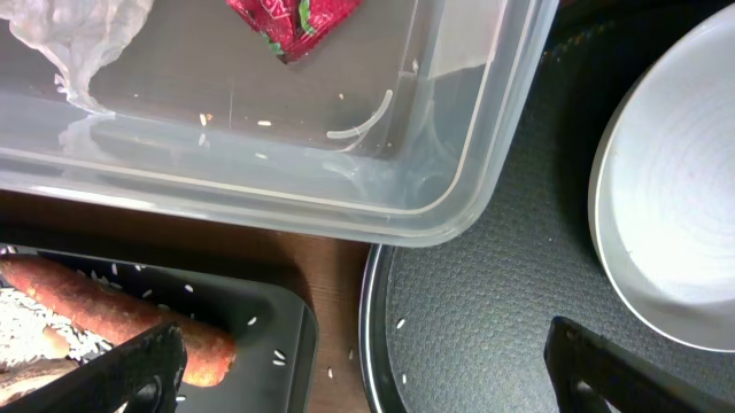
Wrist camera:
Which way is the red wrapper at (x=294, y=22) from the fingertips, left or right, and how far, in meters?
left by 0.032 meters
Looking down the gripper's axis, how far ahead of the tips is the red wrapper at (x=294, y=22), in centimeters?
11.4 centimeters
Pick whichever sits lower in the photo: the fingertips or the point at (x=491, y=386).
the point at (x=491, y=386)
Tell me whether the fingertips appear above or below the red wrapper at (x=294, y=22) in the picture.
below
